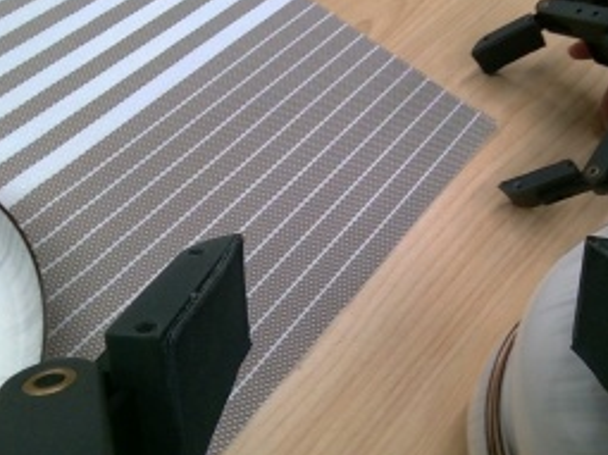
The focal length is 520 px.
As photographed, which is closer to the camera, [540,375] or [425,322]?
[540,375]

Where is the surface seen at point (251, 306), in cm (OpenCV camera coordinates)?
(-2.3, 3.7, 24.4)

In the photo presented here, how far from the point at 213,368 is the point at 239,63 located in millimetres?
252

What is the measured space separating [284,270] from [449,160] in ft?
0.370

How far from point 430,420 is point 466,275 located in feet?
0.244

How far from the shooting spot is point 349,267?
25.4cm

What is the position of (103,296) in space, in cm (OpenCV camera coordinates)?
(-8.9, 3.1, 24.3)

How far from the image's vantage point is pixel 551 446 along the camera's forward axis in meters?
0.115

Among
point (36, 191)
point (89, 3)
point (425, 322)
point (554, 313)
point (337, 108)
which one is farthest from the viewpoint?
point (89, 3)

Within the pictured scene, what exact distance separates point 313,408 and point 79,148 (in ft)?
0.572

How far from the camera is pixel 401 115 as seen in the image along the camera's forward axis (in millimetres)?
297

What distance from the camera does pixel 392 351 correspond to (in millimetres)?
236

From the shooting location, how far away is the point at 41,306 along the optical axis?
0.209m

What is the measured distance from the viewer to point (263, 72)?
0.306 m

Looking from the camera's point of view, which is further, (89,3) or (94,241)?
(89,3)

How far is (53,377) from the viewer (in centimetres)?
7.2

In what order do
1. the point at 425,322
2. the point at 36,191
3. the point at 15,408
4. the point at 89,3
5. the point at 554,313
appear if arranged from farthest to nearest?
the point at 89,3 → the point at 36,191 → the point at 425,322 → the point at 554,313 → the point at 15,408

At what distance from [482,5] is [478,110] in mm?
93

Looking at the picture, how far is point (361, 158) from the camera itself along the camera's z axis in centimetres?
28.3

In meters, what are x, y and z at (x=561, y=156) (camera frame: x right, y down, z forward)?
(0.152, -0.042, 0.290)

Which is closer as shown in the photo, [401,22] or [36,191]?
[36,191]

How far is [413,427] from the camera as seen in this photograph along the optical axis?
22.1cm

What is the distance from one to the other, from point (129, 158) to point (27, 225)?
56 millimetres
